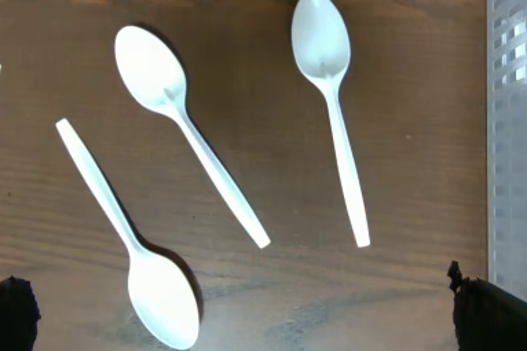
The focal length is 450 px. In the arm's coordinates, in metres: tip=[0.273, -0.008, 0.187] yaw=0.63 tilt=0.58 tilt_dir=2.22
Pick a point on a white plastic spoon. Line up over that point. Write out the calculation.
White plastic spoon: pixel (321, 40)
Where the gripper would land: (241, 233)
Gap right in the picture ≈ 0.050 m
Gap up in the picture ≈ 0.127 m
Picture right, in the arm's axes = (cos(yaw), sin(yaw)) = (cos(0.63), sin(0.63)) = (0.808, 0.589)
Picture up, in the arm's axes = (-sin(yaw), cos(yaw)) = (-0.589, 0.808)
Move = gap right · picture right + gap up · picture up = 0.050 · (0.808, 0.589) + 0.127 · (-0.589, 0.808) = (-0.034, 0.132) m
Goal = tip + move = (0.273, -0.008) + (-0.034, 0.132) = (0.239, 0.124) m
Length of the move = √((-0.034)² + 0.132²) = 0.136 m
Lined up already (within 0.02 m)? 0.136 ≥ 0.02, so no
